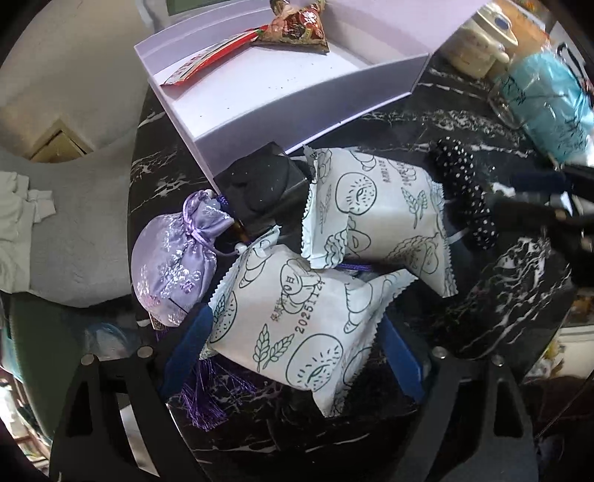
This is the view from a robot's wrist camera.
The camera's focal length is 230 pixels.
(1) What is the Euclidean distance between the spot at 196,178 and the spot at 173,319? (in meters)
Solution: 0.113 m
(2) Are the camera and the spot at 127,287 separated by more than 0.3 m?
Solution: Yes
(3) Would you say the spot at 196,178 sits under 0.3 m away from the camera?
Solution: Yes
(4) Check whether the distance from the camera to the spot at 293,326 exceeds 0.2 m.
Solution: No
